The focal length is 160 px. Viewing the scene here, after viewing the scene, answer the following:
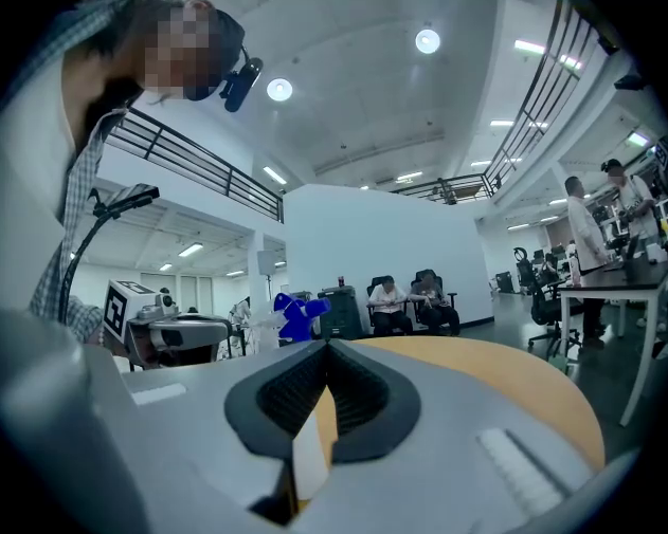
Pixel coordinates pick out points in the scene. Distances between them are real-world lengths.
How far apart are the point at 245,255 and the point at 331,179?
3991mm

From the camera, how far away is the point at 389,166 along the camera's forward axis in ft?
16.11

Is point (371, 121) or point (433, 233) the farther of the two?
point (371, 121)

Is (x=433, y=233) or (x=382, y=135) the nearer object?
(x=433, y=233)

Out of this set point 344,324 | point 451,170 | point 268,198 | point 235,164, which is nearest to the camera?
point 344,324

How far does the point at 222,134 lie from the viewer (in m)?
2.31

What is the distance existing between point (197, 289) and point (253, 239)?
365.2cm

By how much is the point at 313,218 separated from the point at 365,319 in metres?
2.09

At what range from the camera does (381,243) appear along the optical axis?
2.53m

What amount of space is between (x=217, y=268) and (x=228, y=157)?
3714 mm

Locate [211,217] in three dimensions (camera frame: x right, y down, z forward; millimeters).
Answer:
(-1777, -718, 1927)

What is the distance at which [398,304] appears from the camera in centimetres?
192.9

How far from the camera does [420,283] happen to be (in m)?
1.97

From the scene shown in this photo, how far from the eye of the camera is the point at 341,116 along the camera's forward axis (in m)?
3.12

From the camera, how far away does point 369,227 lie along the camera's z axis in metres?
2.64

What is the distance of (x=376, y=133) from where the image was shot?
3647 millimetres

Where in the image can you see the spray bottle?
[292,315]

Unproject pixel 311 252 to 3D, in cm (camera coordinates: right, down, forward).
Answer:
(-41.1, -27.4, 292.2)
